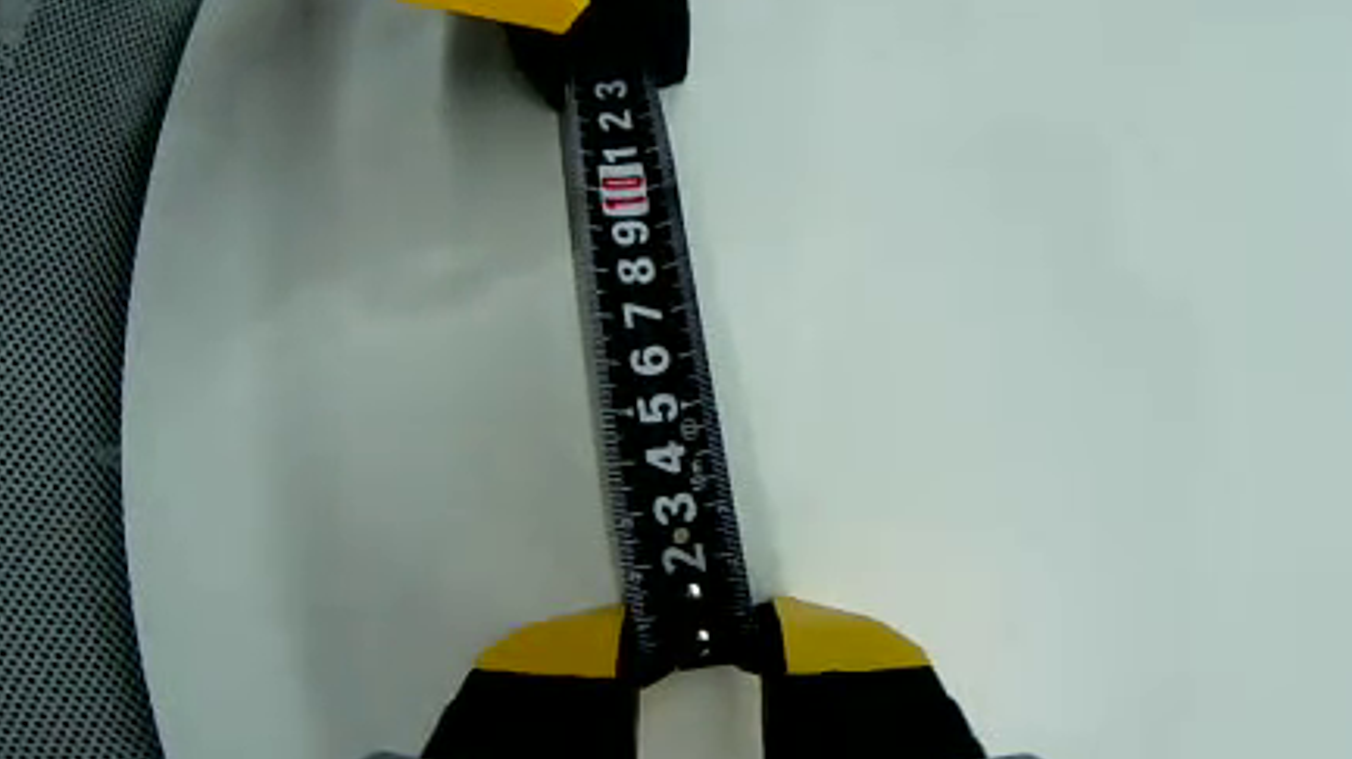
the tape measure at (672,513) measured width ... 2.2 cm.
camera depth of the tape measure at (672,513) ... 11.7 cm.
